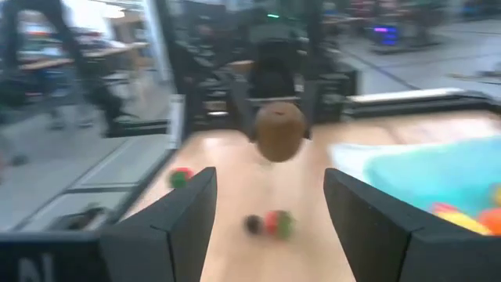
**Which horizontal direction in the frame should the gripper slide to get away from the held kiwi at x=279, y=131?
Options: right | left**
left

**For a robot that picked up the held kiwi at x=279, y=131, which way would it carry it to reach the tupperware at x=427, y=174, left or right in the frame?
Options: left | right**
right

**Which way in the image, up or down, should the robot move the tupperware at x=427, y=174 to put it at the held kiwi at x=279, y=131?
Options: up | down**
up

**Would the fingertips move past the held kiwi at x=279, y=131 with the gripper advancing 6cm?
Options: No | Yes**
No

